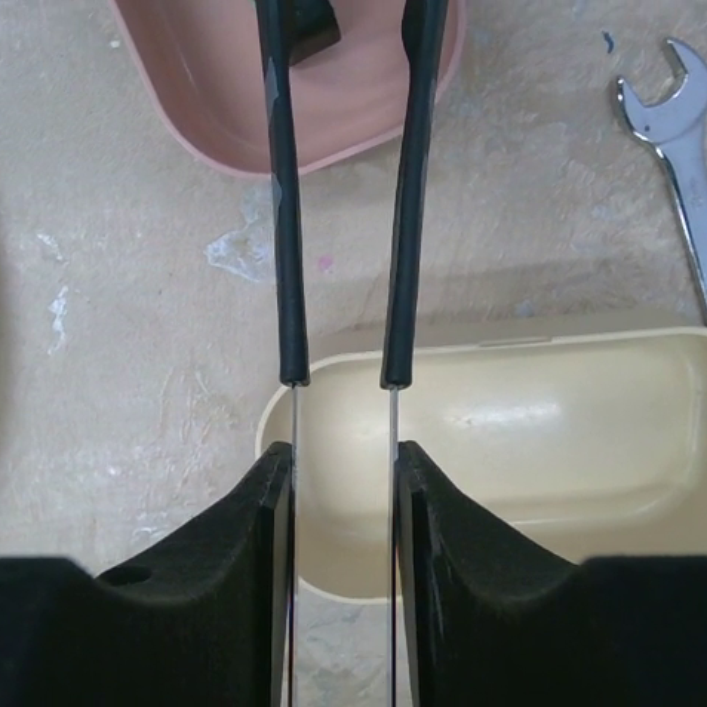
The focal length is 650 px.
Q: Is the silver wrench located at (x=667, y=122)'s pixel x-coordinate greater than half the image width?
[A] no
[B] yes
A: B
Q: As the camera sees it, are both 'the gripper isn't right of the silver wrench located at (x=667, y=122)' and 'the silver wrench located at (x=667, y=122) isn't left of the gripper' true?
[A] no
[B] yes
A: B
